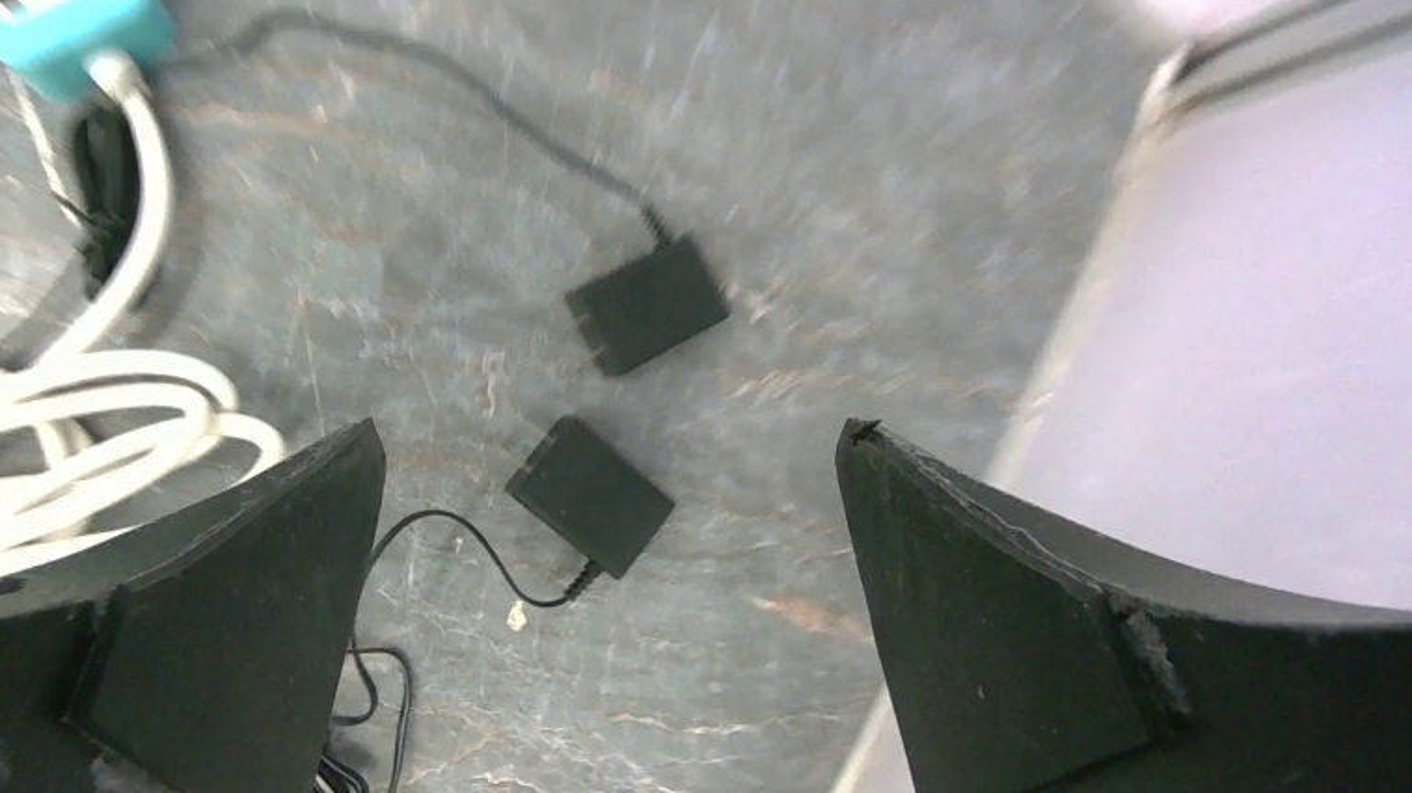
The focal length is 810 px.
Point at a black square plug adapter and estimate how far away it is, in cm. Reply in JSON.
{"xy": [574, 484], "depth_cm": 27.6}
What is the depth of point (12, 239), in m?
0.257
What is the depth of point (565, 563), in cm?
29.8
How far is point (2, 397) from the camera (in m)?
0.230
